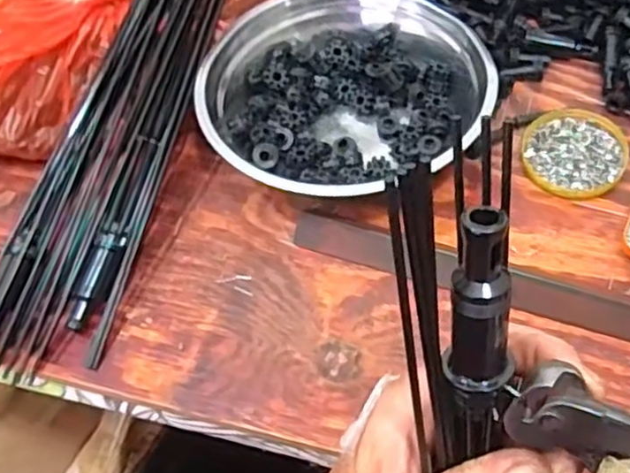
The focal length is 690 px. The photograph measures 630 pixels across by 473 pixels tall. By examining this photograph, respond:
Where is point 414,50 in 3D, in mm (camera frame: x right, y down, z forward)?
(91, -165, 609)

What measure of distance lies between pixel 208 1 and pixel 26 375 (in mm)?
315

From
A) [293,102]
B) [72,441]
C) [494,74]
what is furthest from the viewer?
[72,441]

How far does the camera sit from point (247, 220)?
0.552 m

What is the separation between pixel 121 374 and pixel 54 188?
14.3cm

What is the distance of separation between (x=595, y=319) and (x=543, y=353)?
0.256m

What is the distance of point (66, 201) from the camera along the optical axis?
54.0 cm

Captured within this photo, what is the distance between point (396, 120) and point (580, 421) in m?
0.397

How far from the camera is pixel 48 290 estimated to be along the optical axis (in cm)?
52.9

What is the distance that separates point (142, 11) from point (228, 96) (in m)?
0.088

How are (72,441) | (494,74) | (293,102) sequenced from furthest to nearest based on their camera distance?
(72,441) → (293,102) → (494,74)

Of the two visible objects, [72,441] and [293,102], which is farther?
[72,441]

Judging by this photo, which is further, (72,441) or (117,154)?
(72,441)

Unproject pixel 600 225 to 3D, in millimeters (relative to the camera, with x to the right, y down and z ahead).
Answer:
(218, -9, 495)

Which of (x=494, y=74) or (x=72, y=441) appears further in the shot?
(x=72, y=441)

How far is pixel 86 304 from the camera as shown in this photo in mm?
523

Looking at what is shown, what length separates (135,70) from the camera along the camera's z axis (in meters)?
0.567

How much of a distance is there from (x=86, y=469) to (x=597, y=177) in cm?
87.5

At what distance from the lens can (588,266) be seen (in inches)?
18.76

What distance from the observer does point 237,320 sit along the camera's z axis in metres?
0.507

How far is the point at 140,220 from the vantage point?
0.541 m

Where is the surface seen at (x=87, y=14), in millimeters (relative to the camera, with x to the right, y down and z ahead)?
(-170, -173, 588)

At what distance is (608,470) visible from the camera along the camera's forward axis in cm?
20.8
